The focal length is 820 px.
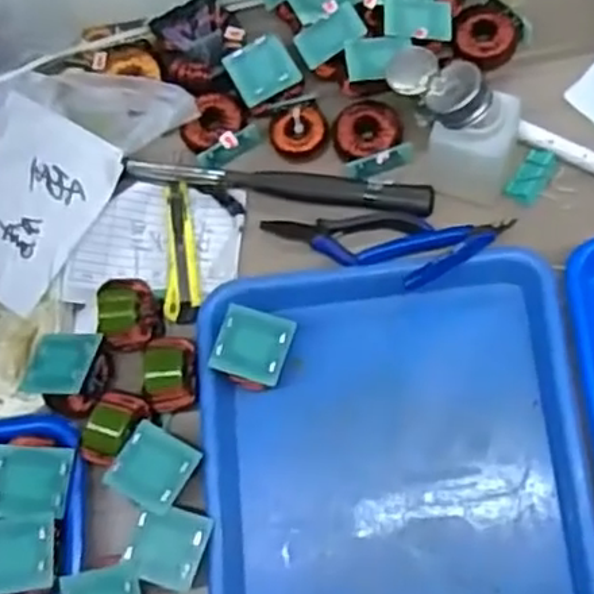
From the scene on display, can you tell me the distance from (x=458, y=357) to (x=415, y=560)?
0.462 feet

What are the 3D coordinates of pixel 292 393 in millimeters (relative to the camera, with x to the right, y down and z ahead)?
(-3, 68, 582)

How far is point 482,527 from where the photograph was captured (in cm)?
52.9

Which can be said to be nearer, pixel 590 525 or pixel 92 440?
pixel 590 525

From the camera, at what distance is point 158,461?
0.536 metres

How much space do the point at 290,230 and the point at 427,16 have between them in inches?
7.46

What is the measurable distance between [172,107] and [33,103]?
10.1cm

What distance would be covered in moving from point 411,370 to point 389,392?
22 mm

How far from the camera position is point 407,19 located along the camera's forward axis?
23.45 inches

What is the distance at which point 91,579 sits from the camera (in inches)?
20.58

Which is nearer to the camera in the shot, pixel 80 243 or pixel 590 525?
pixel 590 525

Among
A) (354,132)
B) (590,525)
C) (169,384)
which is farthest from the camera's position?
(354,132)

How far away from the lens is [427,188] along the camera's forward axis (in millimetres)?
598

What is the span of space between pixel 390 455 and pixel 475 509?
6.9 centimetres

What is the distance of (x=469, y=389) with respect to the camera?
1.852 feet

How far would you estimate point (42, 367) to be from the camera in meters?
0.565

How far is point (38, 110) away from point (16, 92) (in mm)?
28

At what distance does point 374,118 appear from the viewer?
1.983 feet

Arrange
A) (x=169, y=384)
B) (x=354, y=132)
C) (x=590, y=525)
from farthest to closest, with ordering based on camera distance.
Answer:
(x=354, y=132), (x=169, y=384), (x=590, y=525)

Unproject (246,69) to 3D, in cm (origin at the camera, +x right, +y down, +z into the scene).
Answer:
(-3.7, -16.9, 61.1)

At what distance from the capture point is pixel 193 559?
51.6 cm

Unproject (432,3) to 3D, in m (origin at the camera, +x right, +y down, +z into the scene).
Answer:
(0.102, -0.221, 0.600)
